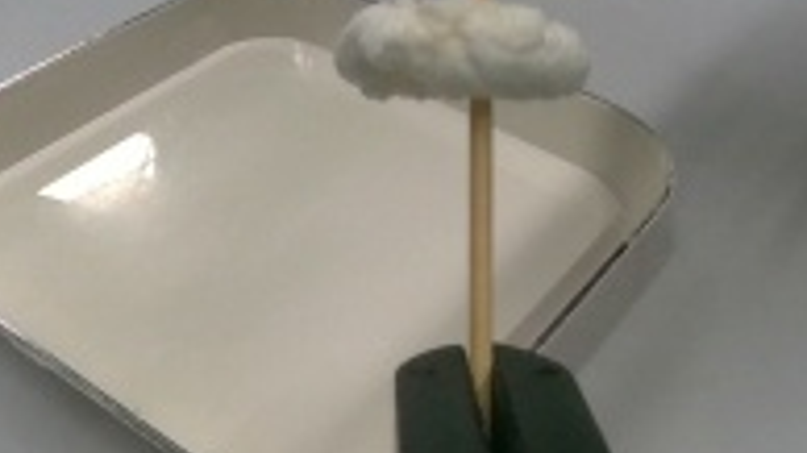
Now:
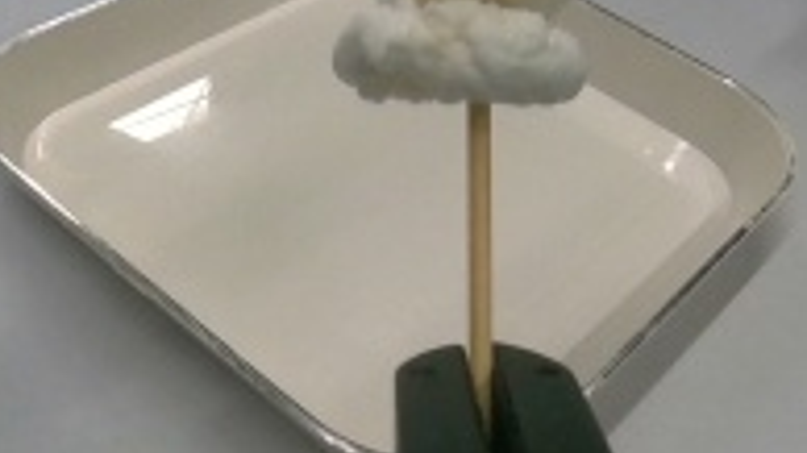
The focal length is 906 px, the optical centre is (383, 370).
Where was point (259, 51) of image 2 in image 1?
[157, 120]
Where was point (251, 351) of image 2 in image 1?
[158, 410]
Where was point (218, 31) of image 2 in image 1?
[116, 104]
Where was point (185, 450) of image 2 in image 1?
out of view
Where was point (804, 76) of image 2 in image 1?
[688, 91]
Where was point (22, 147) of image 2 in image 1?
out of view
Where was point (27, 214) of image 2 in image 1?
out of view
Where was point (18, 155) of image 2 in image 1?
out of view
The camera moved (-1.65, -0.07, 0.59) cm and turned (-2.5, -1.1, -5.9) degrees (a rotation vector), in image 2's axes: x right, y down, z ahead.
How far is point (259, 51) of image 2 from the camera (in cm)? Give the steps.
In image 1: (157, 120)
Lens distortion: small
Without the rotation = (157, 120) rotated by (2.5, 1.1, 5.9) degrees = (202, 57)
Disparity in x = 202 − 259 = -57 px
Pixels from centre = 202 − 383 = -181 px
Depth = (focal length × move right − pixels from centre × move ahead) ÷ disparity = (906 × (-1.65) − (-181) × 0.59) ÷ (-57) = (-1494.9 − (-106.79)) ÷ (-57) = -1388.11 ÷ (-57) = 24.4 cm
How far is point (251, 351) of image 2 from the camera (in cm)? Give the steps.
In image 1: (158, 410)
Lens distortion: small
Without the rotation = (158, 410) rotated by (2.5, 1.1, 5.9) degrees = (176, 348)
Disparity in x = 176 − 251 = -75 px
Pixels from centre = 176 − 383 = -207 px
Depth = (focal length × move right − pixels from centre × move ahead) ÷ disparity = (906 × (-1.65) − (-207) × 0.59) ÷ (-75) = (-1494.9 − (-122.13)) ÷ (-75) = -1372.77 ÷ (-75) = 18.3 cm
